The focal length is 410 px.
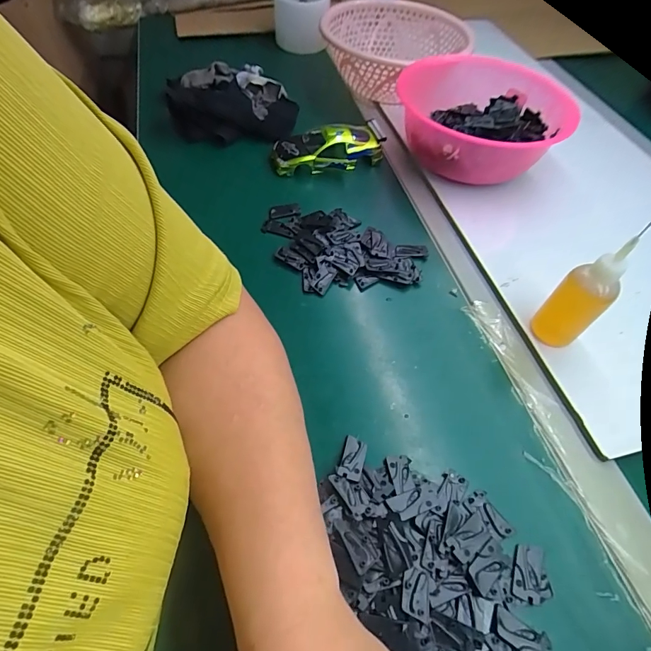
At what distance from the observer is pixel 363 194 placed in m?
0.497

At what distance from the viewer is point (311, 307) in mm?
380

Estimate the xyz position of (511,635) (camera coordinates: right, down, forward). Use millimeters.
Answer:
(110, 183, 240)

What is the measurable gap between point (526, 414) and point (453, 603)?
148 millimetres

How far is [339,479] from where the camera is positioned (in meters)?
0.280

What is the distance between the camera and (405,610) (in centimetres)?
23.8

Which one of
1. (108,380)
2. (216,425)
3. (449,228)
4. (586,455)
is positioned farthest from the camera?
(449,228)

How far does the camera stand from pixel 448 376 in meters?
0.341

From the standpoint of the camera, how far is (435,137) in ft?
1.354

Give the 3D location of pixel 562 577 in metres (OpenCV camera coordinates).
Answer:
(0.151, 0.161, 0.260)

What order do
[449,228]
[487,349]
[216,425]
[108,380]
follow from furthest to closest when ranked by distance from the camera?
1. [449,228]
2. [487,349]
3. [216,425]
4. [108,380]

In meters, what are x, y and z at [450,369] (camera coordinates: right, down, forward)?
(0.105, 0.037, 0.344)

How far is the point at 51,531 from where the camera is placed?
14.5 centimetres

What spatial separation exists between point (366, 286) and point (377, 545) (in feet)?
0.729

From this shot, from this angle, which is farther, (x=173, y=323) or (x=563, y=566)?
(x=563, y=566)

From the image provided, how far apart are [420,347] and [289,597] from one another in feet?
0.725

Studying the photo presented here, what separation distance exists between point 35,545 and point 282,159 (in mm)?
430

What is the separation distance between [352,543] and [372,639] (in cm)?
5.5

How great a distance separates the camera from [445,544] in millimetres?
261

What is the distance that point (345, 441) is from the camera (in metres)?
0.303

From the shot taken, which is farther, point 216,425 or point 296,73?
point 296,73

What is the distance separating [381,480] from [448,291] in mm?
192

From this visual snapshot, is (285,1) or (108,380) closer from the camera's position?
(108,380)
